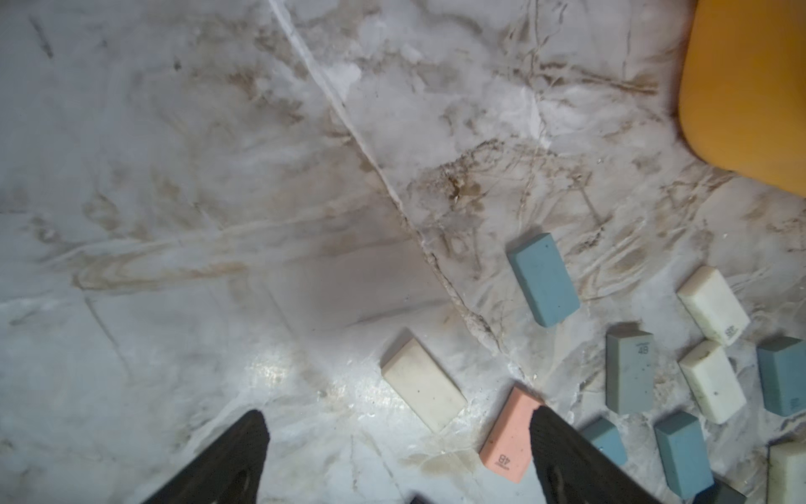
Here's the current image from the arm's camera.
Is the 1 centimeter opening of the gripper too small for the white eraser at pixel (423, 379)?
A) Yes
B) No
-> A) Yes
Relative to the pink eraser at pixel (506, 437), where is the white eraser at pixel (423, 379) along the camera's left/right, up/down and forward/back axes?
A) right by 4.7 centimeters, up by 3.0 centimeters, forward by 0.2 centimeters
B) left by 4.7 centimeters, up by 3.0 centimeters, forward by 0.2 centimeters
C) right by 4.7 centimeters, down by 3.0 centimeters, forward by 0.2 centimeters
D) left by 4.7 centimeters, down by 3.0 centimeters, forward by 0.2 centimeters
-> B) left by 4.7 centimeters, up by 3.0 centimeters, forward by 0.2 centimeters
